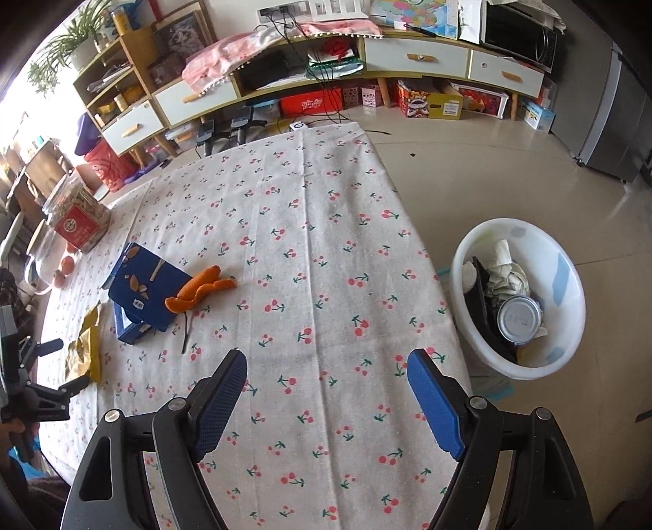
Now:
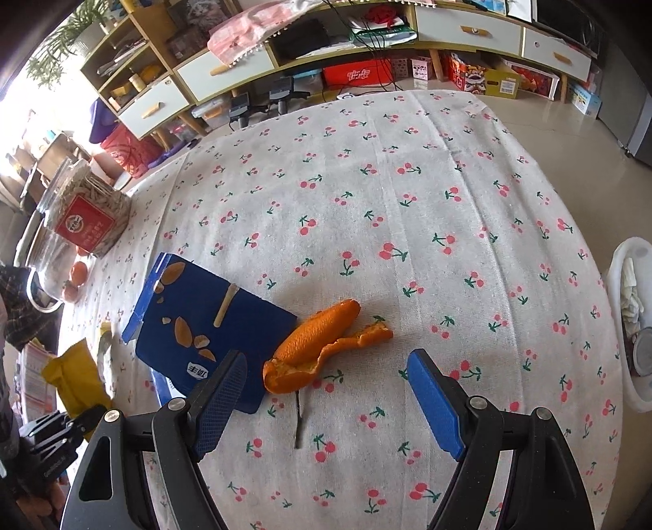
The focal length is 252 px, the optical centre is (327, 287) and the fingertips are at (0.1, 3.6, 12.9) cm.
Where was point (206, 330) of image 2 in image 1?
[146, 282]
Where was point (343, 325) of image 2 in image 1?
[210, 278]
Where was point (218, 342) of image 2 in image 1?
[151, 289]
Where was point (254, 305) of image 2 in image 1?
[171, 270]
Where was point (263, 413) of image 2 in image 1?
[169, 333]
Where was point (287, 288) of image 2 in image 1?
[192, 264]
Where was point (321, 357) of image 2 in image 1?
[197, 295]
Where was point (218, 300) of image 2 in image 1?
[153, 266]
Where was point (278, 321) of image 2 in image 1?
[182, 279]
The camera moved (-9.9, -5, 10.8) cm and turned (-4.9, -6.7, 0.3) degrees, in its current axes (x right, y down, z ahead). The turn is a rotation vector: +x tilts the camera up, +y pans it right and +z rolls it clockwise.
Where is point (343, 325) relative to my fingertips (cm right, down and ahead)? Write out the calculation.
Match in image 1: (210, 278)
Lens distortion: too large to triangulate
Estimated depth ~ 13.6 cm
Right of the camera = (x - centre x) * depth / focal length = (343 - 327) * 13.6 / 252 = 0.9 cm
Down from the camera = (y - centre y) * depth / focal length = (325 - 287) * 13.6 / 252 = 2.1 cm
Offset = (right, down, depth) - fingertips = (0.9, 2.1, 13.6) - (0.1, 3.6, 12.9) = (0.8, -1.5, 0.7) cm
Would closing now pinch that exact spot? maybe
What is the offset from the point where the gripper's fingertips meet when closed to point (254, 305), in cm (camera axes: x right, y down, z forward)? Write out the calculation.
Match in image 1: (171, 270)
Lens distortion: too large to triangulate
Estimated depth ~ 14.7 cm
Right of the camera ~ -4.4 cm
Down from the camera ~ 1.1 cm
Offset = (right, down, depth) - fingertips = (-4.4, 1.1, 14.7) - (0.1, 3.6, 12.9) = (-4.5, -2.5, 1.8) cm
Would closing now pinch that exact spot? no
